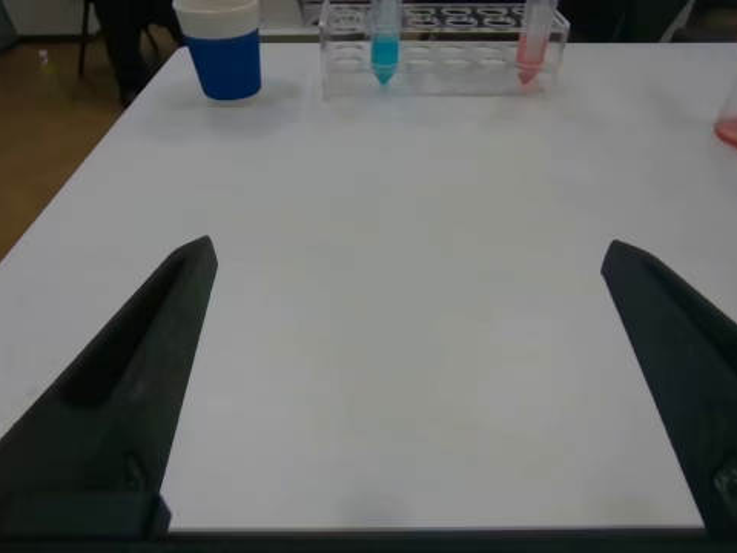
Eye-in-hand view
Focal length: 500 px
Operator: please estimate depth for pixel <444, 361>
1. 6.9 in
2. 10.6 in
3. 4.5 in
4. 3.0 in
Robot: 2
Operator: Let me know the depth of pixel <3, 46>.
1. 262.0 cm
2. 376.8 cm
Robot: 1
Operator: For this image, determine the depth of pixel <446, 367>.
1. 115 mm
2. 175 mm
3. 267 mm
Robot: 3
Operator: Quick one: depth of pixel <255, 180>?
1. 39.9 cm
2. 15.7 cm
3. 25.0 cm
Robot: 1
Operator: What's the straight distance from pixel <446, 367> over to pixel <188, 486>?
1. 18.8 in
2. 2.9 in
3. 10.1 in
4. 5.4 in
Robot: 4
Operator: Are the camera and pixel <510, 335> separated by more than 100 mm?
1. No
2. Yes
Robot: 2
